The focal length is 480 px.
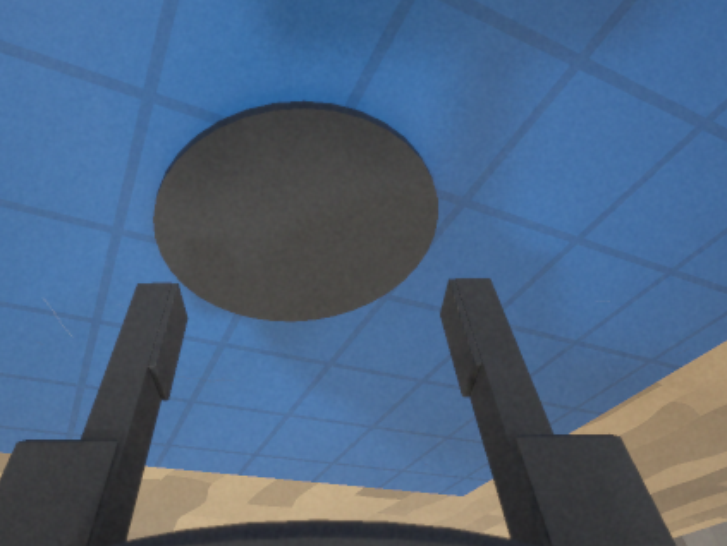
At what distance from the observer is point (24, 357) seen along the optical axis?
17.7 centimetres

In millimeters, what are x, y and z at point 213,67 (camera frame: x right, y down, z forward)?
(-36, -49, 108)

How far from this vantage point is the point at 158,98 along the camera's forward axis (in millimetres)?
111

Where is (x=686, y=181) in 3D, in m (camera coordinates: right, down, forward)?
(0.098, -0.029, 0.162)

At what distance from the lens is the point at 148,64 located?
0.10 meters

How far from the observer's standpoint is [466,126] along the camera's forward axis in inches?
5.22

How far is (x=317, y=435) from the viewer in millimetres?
260

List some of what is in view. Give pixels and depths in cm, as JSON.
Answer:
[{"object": "coaster", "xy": [294, 212], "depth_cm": 14.0}]

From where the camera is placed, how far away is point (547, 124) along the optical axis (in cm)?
13.7

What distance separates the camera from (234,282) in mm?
158

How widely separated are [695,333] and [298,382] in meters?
0.17

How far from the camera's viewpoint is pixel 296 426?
0.25 metres
